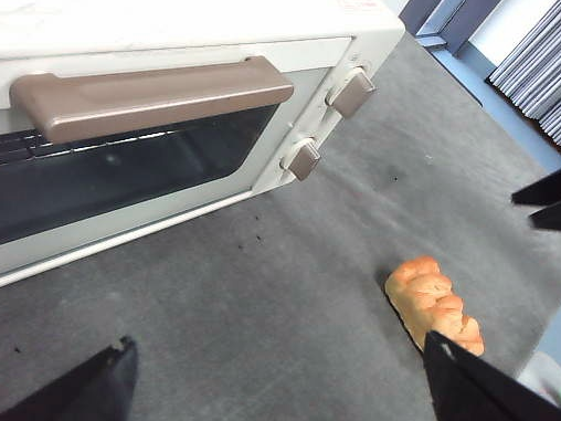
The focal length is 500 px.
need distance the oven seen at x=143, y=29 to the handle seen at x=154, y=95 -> ~1.2 inches
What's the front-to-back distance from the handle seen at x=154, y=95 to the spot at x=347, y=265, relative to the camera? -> ~10.8 inches
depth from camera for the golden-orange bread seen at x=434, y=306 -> ~18.0 inches
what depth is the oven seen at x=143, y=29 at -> ~8.7 inches
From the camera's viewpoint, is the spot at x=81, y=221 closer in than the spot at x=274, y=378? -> yep
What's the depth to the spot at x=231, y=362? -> ~14.5 inches
